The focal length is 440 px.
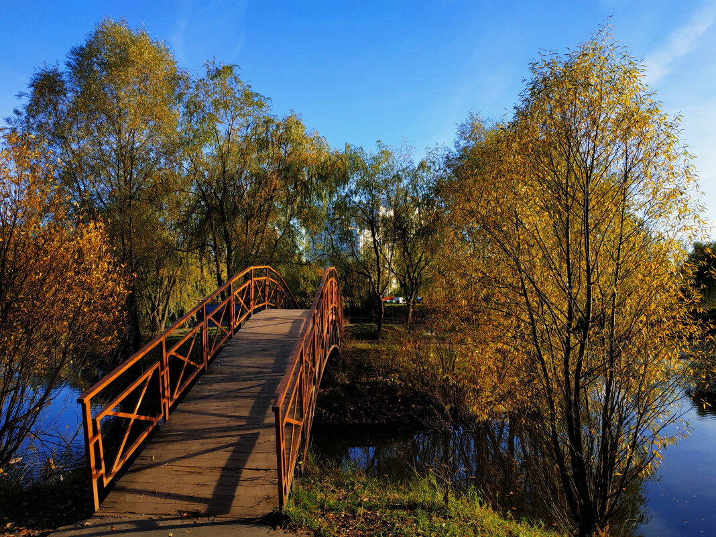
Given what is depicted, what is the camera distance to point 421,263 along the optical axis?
18.3 m

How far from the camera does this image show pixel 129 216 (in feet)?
43.8

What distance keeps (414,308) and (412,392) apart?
379 cm

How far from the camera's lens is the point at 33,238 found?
6.24 metres

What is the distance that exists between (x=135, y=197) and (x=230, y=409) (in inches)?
424

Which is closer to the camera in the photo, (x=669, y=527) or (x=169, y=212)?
(x=669, y=527)

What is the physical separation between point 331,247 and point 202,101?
7.12 metres

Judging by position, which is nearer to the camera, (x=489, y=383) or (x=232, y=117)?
(x=489, y=383)

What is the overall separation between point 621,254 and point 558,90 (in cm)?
254

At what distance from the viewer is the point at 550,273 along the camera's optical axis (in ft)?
22.1

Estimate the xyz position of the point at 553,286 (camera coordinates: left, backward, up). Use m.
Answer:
(-3.13, -7.00, -0.29)

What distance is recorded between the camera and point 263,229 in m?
16.0

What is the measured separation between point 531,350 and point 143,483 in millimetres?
5467

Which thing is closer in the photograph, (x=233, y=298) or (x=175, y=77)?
(x=233, y=298)

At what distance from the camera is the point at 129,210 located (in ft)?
43.9

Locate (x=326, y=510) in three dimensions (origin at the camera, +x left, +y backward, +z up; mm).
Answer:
(311, -4367, -2416)

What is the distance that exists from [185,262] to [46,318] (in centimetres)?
1147

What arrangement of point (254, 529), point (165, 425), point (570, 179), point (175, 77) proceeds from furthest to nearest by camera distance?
point (175, 77)
point (570, 179)
point (165, 425)
point (254, 529)

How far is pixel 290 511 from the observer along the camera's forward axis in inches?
157

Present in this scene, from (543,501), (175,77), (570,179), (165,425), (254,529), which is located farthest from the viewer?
(175,77)

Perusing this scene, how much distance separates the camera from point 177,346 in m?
5.63

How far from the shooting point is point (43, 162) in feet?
26.0

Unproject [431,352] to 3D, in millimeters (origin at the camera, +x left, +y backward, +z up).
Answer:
(-1985, -11828, -2265)
